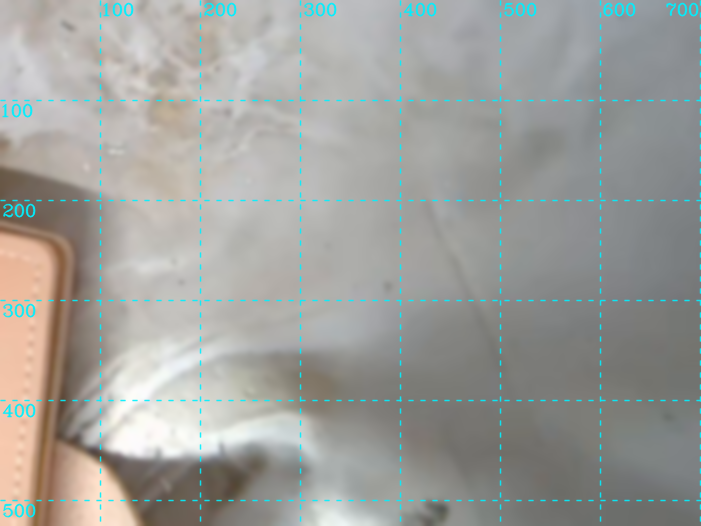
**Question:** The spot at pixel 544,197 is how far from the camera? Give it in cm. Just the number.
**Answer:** 12.1

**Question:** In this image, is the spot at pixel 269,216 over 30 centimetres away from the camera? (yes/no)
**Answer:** no

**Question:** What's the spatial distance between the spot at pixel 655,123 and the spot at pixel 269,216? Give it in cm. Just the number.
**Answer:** 5.8

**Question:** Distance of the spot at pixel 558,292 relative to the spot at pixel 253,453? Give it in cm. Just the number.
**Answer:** 5.7

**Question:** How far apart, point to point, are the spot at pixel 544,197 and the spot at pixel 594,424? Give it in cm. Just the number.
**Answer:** 3.2

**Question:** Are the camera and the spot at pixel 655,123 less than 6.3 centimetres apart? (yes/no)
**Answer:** no

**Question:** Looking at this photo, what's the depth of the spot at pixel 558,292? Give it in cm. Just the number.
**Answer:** 12.3

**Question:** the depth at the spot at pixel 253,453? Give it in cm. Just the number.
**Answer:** 13.6

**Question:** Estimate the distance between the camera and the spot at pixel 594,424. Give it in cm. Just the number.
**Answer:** 12.4

